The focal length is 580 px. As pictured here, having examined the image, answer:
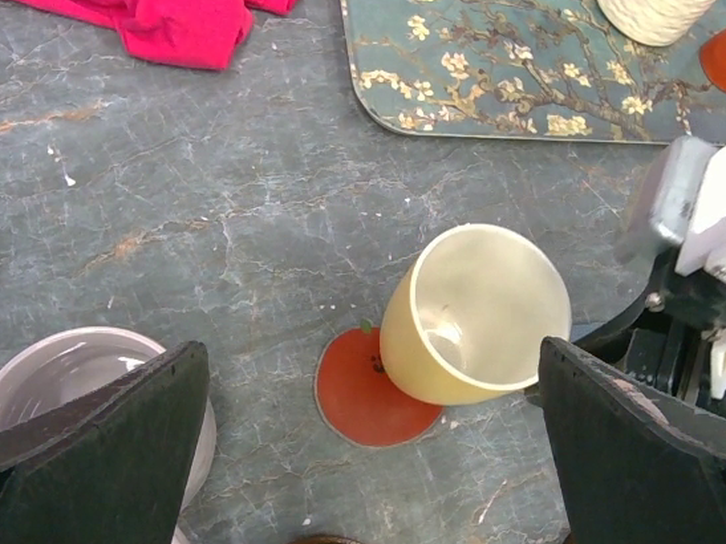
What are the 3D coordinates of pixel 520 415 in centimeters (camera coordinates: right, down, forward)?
(10.8, 9.8, 38.6)

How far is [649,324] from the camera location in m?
0.23

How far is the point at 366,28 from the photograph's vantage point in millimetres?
459

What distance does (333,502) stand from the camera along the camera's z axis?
0.34 meters

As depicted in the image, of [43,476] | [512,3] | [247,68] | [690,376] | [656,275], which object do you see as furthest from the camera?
[512,3]

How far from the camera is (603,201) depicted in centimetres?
46.5

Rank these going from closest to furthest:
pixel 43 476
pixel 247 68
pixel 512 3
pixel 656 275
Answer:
1. pixel 43 476
2. pixel 656 275
3. pixel 247 68
4. pixel 512 3

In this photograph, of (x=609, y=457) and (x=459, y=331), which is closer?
(x=609, y=457)

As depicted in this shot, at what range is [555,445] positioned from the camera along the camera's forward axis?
0.13m

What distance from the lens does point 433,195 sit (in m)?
0.43

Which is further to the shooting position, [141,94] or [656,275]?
[141,94]

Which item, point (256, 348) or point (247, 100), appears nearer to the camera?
point (256, 348)

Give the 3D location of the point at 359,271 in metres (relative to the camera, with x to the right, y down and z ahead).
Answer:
(-0.002, 0.000, 0.393)

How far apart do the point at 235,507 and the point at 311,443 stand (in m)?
0.06

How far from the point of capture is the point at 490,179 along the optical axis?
0.45 metres

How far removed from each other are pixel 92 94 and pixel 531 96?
0.34 m

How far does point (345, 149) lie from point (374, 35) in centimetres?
10.7

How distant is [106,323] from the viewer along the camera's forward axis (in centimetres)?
34.4

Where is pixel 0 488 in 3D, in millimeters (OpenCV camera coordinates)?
(-43, 26, 68)

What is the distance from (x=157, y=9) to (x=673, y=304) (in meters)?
0.36

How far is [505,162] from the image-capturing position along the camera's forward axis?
0.45m

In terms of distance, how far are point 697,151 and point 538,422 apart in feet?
0.84

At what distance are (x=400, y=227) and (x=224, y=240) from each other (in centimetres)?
12.2
